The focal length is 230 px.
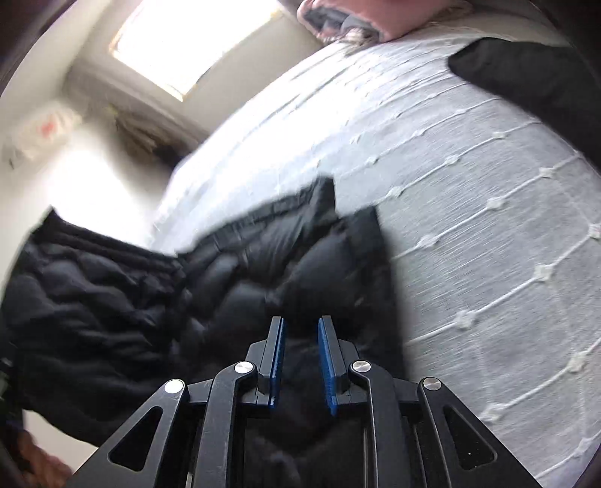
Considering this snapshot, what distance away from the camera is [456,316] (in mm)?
118

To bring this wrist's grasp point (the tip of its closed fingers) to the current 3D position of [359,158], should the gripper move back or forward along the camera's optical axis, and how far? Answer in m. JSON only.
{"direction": "forward", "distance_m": 0.119}

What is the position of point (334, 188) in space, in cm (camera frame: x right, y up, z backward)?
(3.8, 8.4, -24.6)

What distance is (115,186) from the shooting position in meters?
1.433

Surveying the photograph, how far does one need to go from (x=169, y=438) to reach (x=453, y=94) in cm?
38.4

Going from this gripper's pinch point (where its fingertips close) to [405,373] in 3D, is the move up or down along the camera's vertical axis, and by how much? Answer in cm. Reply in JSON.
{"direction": "down", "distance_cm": 3.2}

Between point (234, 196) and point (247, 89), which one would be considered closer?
point (234, 196)

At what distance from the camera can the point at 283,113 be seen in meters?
0.533

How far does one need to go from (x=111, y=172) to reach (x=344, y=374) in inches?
90.62

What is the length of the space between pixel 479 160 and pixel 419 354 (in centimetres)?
17.0

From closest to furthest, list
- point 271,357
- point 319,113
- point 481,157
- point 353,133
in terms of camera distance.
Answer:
point 271,357 → point 481,157 → point 353,133 → point 319,113

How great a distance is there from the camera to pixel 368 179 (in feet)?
0.735

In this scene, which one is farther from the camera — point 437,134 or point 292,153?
point 292,153

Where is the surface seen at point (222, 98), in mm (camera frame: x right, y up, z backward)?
(-793, 1676, -1802)

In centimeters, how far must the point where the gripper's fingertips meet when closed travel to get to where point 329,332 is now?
3.2

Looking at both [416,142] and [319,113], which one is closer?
[416,142]

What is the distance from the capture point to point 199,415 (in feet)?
0.204

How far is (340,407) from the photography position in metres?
0.063

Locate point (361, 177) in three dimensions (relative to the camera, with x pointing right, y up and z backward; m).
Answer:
(0.066, 0.094, -0.232)

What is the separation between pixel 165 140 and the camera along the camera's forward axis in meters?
1.770

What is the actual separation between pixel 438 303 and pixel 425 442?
0.343ft

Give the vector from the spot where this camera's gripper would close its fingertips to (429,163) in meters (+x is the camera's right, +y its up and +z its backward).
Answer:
(0.120, 0.132, -0.050)

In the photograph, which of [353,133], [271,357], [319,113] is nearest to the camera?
[271,357]

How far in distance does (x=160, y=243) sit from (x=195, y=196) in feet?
0.684

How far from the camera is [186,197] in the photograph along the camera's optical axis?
72.9 centimetres

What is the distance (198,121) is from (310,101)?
2160mm

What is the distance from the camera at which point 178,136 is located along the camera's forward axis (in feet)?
6.185
